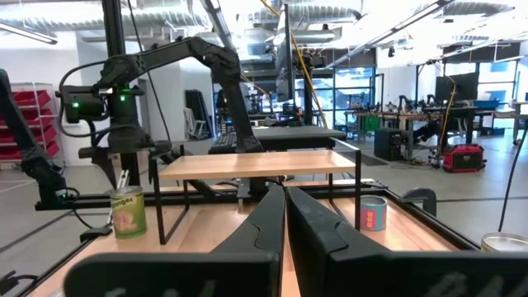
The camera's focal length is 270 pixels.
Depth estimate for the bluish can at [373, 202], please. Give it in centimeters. Approximately 58.7 cm.
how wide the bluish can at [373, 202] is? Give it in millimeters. Roughly 52 mm.
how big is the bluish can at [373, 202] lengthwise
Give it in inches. It comes to about 3.0 in.
